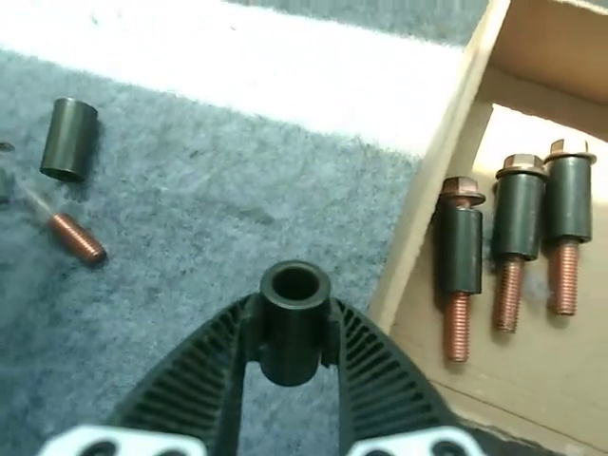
Query: how much deeper in the frame is point (x=170, y=86) than point (x=250, y=370)
I need it in mm. Answer in JSON.
Result: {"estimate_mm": 28}
Query: Give me the depth of point (x=572, y=199). I need it in mm. Answer in JSON.
Result: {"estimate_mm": 176}
Query: Report the point-to-point distance between point (x=355, y=121) and point (x=572, y=199). I need it in mm. Answer in JSON.
Result: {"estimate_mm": 99}
Query: How far into the scene is point (x=559, y=318), counting from the camera? I need it in mm. Answer in JSON.
Result: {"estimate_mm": 183}
Query: Is point (x=334, y=317) more remote from the camera than point (x=389, y=38)? Answer in JSON.
Result: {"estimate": false}
Query: Please tell me the depth of point (x=355, y=121) as seen from the camera. I need it in mm. Answer in JSON.
Result: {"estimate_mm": 204}
Query: Tell me how far it is between point (x=389, y=38) and point (x=559, y=318). I need it in mm. Answer in JSON.
Result: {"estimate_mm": 152}
